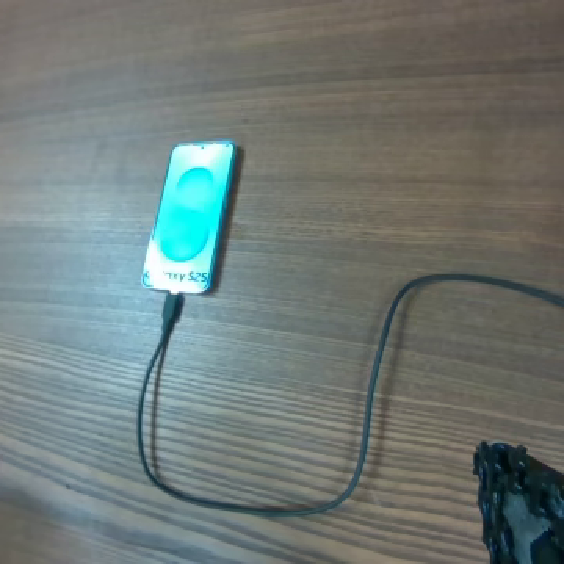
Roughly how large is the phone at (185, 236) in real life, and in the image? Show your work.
Real span ≈ 14.5 cm
Edges: (174, 291), (204, 144)
Span in pixels = √((204 − 174)² + (291 − 144)²) = 150 px
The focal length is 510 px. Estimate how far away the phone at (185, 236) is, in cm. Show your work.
Depth = focal length × real span ÷ span in pixels = 510 × 14.5 ÷ 150 = 49.3 cm
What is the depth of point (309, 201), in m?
0.436
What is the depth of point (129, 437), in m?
0.431
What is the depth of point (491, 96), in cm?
40.5
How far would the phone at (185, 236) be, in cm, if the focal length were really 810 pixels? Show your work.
Depth = focal length × real span ÷ span in pixels = 810 × 14.5 ÷ 150 = 78.3 cm
